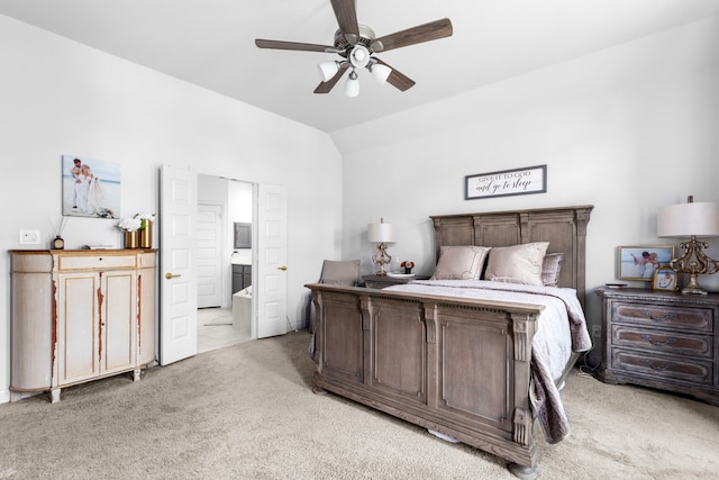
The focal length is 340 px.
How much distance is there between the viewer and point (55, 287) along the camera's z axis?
2668 mm

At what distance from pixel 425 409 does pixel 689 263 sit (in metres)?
2.69

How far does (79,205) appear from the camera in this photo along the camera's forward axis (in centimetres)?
307

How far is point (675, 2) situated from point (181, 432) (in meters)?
4.72

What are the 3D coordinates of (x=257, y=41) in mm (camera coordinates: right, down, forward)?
(-688, -1346, 2281)

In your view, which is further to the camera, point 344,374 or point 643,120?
point 643,120

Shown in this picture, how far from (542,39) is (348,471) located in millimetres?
3660

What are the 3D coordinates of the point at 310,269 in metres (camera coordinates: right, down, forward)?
(-0.77, 0.46, 5.32)

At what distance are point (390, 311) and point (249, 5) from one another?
8.38ft

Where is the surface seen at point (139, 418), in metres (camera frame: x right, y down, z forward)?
(-1.58, 1.28, 2.42)

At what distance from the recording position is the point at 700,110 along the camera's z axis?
299 cm

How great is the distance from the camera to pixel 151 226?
3453 millimetres

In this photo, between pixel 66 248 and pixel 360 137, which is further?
pixel 360 137

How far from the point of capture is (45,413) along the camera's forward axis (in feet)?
8.21

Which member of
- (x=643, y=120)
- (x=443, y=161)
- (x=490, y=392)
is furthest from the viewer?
(x=443, y=161)

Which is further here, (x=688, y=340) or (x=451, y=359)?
(x=688, y=340)

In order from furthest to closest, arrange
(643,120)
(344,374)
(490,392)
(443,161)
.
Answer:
(443,161), (643,120), (344,374), (490,392)

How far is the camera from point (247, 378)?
3.16 m

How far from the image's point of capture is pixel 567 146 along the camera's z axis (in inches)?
143

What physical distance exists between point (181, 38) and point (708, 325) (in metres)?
4.97

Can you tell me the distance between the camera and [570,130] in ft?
11.9

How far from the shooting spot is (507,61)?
11.0ft

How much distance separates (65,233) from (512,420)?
379 cm
